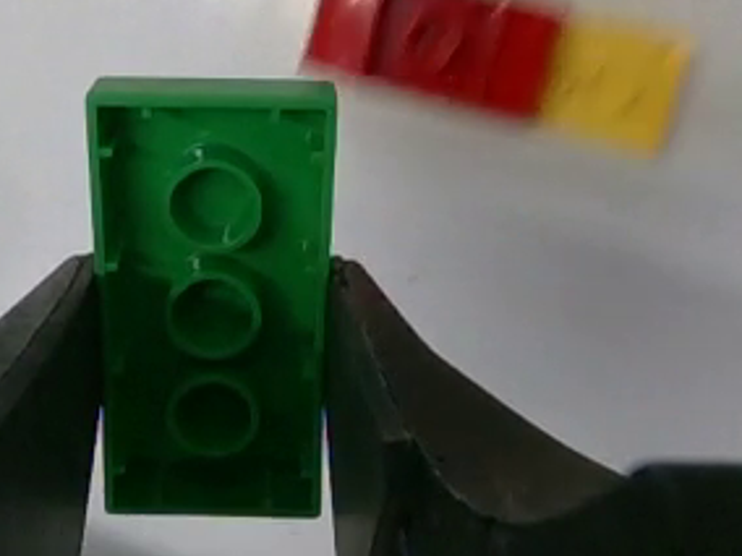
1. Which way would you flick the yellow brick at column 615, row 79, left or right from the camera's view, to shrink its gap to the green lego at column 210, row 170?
Left.
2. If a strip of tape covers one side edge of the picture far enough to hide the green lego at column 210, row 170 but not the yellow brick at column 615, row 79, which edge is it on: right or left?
Left.
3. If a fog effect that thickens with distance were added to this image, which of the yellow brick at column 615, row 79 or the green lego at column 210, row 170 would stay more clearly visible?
The green lego.
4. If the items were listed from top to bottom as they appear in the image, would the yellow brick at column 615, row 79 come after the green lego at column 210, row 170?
No.
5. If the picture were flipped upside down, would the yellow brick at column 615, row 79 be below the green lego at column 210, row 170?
Yes.
